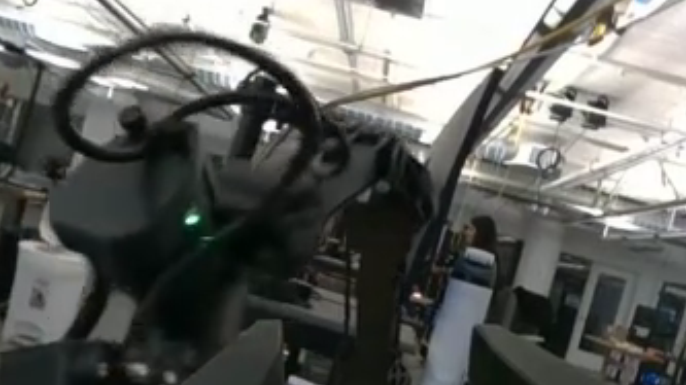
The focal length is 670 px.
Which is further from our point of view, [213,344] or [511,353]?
[213,344]

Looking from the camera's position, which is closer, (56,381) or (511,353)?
(511,353)

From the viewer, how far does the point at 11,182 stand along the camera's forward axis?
368.3cm

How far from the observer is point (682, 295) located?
4935 millimetres

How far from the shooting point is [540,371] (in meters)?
0.09

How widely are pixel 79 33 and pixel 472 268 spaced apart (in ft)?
15.51

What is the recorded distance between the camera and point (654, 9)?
359.6cm

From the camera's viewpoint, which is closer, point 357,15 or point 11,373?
point 11,373

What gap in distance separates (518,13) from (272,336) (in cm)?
430.8

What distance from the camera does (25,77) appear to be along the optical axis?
16.545 feet

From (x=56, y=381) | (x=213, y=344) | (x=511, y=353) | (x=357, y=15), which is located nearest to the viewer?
(x=511, y=353)

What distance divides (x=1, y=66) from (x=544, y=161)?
4.20m

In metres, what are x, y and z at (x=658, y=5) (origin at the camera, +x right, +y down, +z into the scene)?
(1.620, -0.961, 3.549)

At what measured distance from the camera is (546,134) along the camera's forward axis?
5.15 metres

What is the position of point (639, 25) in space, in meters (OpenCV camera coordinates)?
(1.684, -0.944, 3.912)

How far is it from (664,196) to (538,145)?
99.0 cm

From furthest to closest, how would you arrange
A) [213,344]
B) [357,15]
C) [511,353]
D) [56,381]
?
[357,15] > [213,344] > [56,381] > [511,353]

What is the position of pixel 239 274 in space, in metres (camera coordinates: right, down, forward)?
(-0.055, 0.044, 0.349)

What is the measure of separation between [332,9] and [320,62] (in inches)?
15.57

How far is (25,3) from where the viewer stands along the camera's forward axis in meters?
5.04

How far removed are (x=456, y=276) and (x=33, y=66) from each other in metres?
4.85

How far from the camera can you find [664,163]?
5049 millimetres

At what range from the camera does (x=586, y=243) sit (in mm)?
5056
